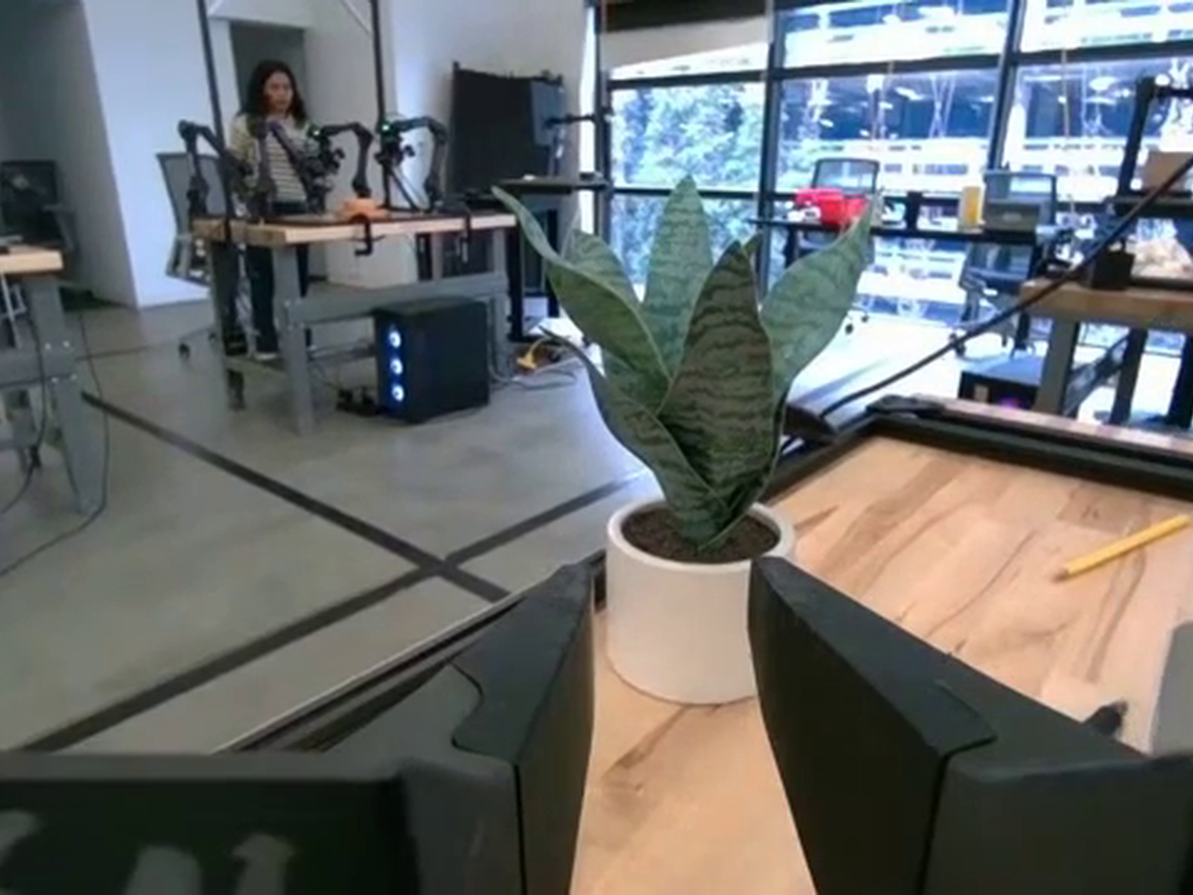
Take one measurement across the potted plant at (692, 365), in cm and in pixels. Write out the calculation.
Actual size ≈ 25.6 cm
Edges: (683, 182), (711, 701)
Size in pixels = √((711 - 683)² + (701 - 182)²) = 520 px
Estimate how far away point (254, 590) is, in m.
2.228
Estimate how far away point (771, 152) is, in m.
4.657
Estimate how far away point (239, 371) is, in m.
3.766
